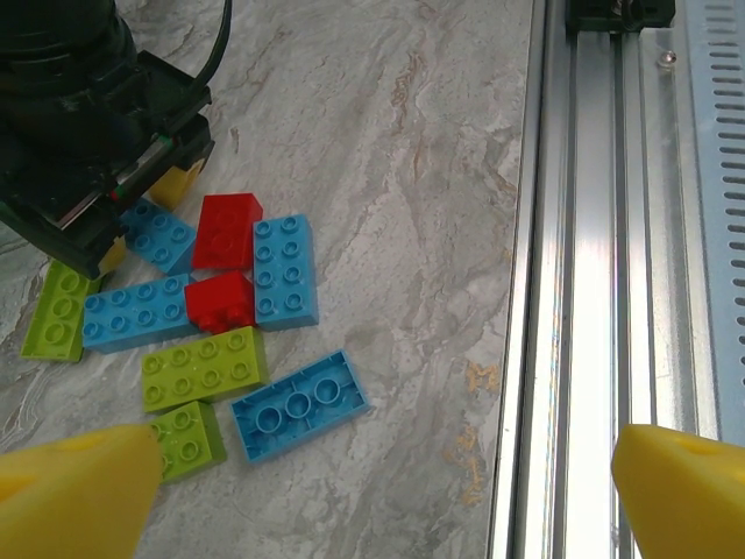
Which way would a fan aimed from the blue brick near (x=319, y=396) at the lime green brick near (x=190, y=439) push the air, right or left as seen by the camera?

left

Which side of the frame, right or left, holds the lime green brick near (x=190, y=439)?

left

